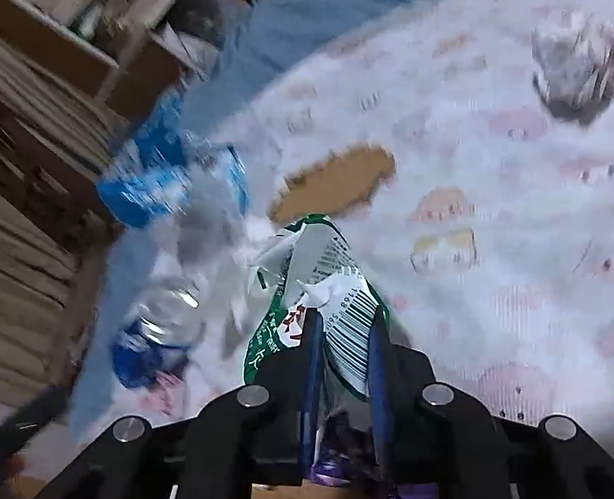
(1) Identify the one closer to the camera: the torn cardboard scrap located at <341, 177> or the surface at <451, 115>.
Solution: surface at <451, 115>
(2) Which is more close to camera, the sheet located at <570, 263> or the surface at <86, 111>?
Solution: sheet located at <570, 263>
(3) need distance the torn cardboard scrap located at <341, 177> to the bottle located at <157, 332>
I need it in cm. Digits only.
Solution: 17.1
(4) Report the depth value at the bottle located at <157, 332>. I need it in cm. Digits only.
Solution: 27.8
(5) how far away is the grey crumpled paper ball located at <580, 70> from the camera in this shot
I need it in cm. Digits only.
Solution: 13.4
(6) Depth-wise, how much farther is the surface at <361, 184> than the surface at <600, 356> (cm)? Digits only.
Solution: 13.0
